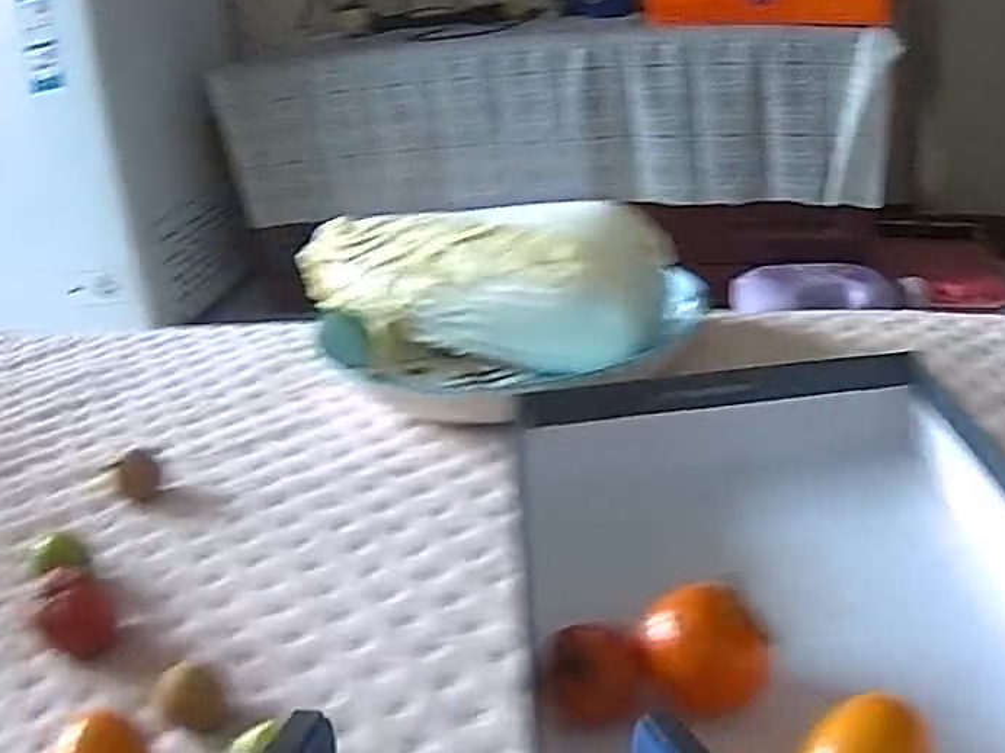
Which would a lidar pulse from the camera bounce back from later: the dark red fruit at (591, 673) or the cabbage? the cabbage
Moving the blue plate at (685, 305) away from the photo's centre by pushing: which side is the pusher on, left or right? left
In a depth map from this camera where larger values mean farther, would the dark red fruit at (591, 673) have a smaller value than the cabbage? yes
